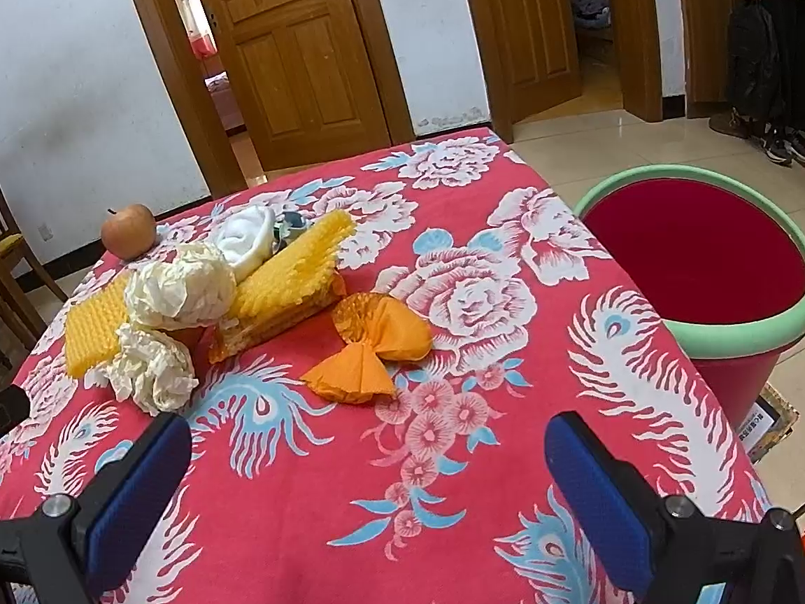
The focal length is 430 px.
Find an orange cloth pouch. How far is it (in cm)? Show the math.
Pixel: (378, 329)
Edges: (348, 402), (396, 299)
Apparent size = sqrt((396 - 348)^2 + (402 - 299)^2) = 114 px
Physical size: about 6.2 cm
Distance = focal length * physical size / apparent size = 430 * 6.2 / 114 = 23.4 cm
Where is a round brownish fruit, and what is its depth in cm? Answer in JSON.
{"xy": [129, 231], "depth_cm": 44.6}
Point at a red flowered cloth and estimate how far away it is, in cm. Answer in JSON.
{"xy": [397, 553], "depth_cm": 15.0}
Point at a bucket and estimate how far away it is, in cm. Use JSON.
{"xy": [723, 265], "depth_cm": 34.2}
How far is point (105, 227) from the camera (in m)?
0.45
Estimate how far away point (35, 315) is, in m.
1.47
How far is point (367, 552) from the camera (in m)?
0.15
